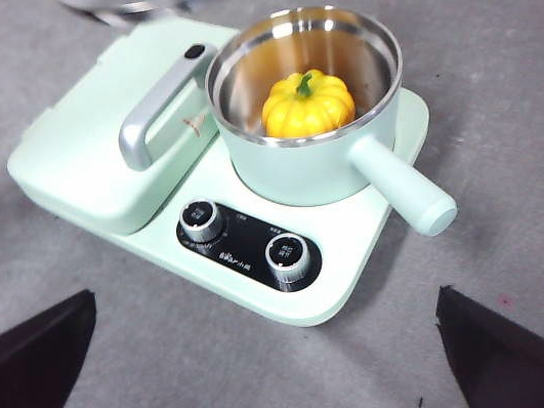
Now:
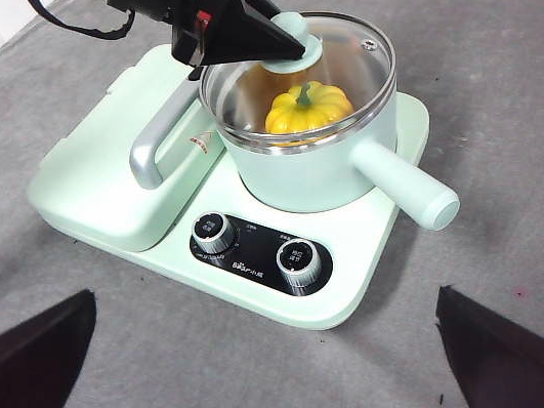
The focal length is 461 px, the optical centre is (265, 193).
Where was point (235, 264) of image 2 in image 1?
[222, 255]
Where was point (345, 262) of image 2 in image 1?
[335, 260]
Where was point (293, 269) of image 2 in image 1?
[282, 264]
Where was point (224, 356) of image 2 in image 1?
[205, 345]
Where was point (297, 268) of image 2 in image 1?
[286, 263]
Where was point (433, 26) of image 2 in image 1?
[438, 19]
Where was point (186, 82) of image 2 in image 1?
[183, 59]
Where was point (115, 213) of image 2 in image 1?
[100, 194]
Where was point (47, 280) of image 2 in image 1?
[25, 255]
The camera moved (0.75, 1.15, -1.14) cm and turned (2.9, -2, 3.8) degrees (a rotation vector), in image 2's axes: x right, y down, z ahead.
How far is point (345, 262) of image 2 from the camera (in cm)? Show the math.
Same point in image 1: (335, 260)
Lens distortion: small
Without the rotation = (335, 260) rotated by (-2.9, 2, -3.8) degrees = (357, 279)
Shift in y = 279 - 262 = 17 px
Pixels from centre = 279 - 193 = 86 px
Depth = (focal length * move down - pixels from centre * move ahead) / shift = (461 * 1.15 - 86 * (-1.14)) / 17 = (530.15 - (-98.04)) / 17 = 628.19 / 17 = 37.0 cm
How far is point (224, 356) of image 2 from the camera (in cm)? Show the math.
Same point in image 1: (205, 345)
Lens distortion: small
Without the rotation = (205, 345) rotated by (-2.9, 2, -3.8) degrees = (231, 374)
Shift in y = 374 - 356 = 18 px
Pixels from centre = 374 - 193 = 181 px
Depth = (focal length * move down - pixels from centre * move ahead) / shift = (461 * 1.15 - 181 * (-1.14)) / 18 = (530.15 - (-206.34)) / 18 = 736.49 / 18 = 40.9 cm
